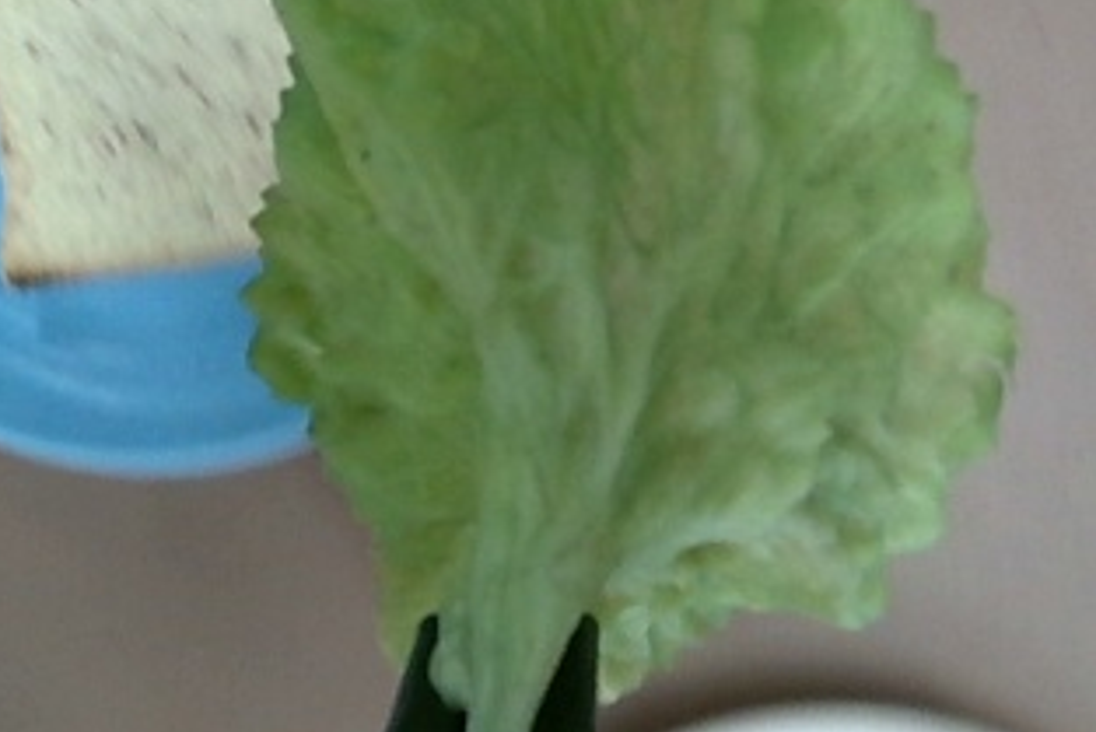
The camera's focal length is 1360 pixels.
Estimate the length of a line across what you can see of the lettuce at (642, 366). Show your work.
True size ≈ 8.0 cm
Opposite edges: (326, 459), (982, 267)
Size in the image = √((982 - 326)² + (459 - 267)²) = 684 px
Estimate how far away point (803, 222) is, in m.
0.151
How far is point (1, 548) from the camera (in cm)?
33.1
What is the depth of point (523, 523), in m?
0.137
